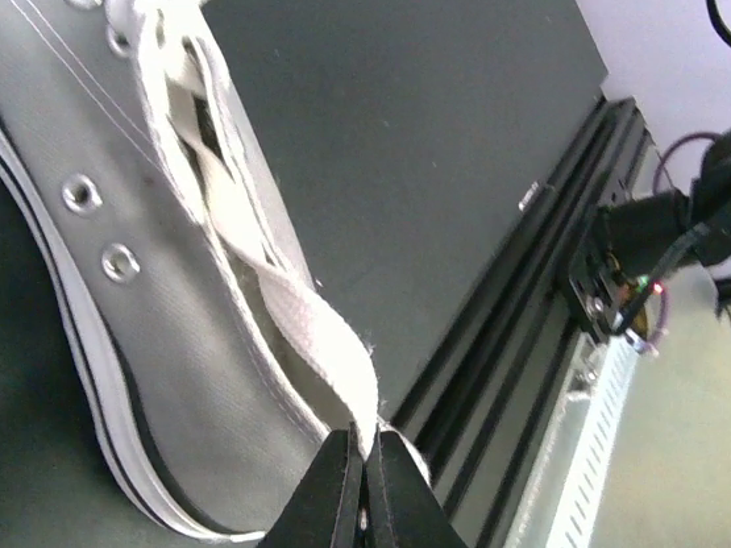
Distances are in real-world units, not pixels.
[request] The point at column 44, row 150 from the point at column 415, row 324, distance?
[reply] 17.2 cm.
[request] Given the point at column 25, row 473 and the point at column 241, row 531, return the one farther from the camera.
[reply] The point at column 241, row 531.
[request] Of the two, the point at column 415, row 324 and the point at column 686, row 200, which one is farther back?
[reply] The point at column 686, row 200.
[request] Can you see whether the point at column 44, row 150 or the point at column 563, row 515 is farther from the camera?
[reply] The point at column 563, row 515.
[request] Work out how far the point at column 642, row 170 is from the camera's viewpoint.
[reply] 58.4 cm.
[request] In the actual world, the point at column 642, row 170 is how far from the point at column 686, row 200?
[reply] 22.9 cm.
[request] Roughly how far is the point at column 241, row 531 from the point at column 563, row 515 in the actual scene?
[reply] 21.4 cm.
